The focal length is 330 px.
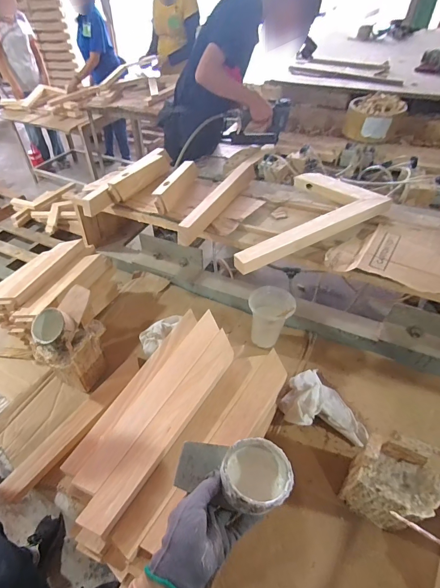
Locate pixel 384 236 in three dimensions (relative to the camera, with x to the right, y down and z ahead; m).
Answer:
(0.376, -0.121, 0.861)

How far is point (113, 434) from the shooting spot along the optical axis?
0.520 m

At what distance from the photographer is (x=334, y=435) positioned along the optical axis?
749 mm

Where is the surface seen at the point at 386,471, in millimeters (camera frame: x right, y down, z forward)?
(293, 322, 581)

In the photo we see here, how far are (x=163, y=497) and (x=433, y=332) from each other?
78.5 centimetres

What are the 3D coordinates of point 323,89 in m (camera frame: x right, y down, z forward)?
(0.523, -1.059, 2.052)

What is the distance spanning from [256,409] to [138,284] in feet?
2.214

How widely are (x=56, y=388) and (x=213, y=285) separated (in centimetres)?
57.3

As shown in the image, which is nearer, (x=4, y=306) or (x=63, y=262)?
(x=4, y=306)

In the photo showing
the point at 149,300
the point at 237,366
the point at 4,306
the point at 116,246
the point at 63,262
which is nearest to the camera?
the point at 237,366

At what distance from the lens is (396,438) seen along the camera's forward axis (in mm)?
595

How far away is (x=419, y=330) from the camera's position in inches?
36.58

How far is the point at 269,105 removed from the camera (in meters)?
1.659

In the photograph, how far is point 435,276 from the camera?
776 millimetres

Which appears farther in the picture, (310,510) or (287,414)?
(287,414)

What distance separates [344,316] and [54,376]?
832 mm

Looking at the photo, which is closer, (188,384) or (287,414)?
(188,384)

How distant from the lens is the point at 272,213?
0.994 metres

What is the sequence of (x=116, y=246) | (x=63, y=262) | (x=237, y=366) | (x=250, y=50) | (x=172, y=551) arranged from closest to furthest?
(x=172, y=551) < (x=237, y=366) < (x=63, y=262) < (x=116, y=246) < (x=250, y=50)

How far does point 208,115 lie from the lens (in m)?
1.599

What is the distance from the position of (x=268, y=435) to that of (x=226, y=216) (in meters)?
0.595

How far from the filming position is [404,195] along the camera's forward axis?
139.1 cm

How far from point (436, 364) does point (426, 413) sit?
0.151m
